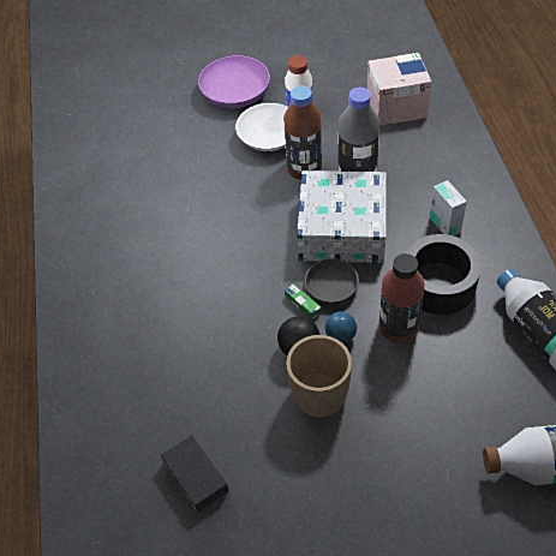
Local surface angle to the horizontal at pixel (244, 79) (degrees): 1
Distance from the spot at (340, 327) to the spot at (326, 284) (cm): 10.6
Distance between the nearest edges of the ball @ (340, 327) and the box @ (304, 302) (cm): 2.5
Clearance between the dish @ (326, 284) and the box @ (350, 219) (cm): 0.7
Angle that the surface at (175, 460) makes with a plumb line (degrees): 90
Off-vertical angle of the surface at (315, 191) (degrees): 90
